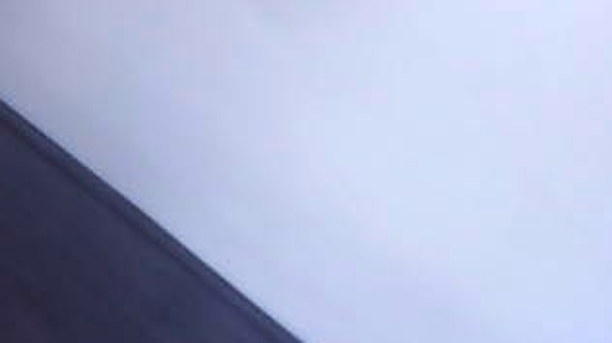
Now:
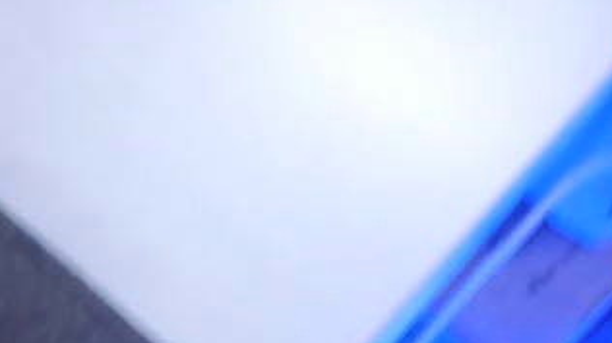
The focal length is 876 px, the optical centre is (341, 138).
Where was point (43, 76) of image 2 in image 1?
[286, 188]
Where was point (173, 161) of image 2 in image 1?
[405, 261]
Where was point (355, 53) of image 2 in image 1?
[547, 131]
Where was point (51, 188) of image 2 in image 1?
[313, 296]
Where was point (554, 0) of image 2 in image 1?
out of view
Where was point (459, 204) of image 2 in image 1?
out of view
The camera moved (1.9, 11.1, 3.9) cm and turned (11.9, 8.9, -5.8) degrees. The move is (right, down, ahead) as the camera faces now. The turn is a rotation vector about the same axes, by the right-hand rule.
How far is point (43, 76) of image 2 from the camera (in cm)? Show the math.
Same point in image 1: (286, 188)
Lens distortion: small
Without the rotation = (286, 188) rotated by (-11.9, -8.9, 5.8) degrees = (128, 365)
Shift in y = 365 - 76 = 289 px
Pixels from centre = 365 - 138 = 227 px
Depth = (focal length × move down - pixels from centre × move ahead) / shift = (876 × 11.1 - 227 × 3.9) / 289 = (9723.6 - 885.3) / 289 = 8838.3 / 289 = 30.6 cm
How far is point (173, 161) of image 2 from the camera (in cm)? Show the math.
Same point in image 1: (405, 261)
Lens distortion: small
Without the rotation = (405, 261) rotated by (-11.9, -8.9, 5.8) degrees = (245, 455)
Shift in y = 455 - 161 = 294 px
Pixels from centre = 455 - 138 = 317 px
Depth = (focal length × move down - pixels from centre × move ahead) / shift = (876 × 11.1 - 317 × 3.9) / 294 = (9723.6 - 1236.3) / 294 = 8487.3 / 294 = 28.9 cm
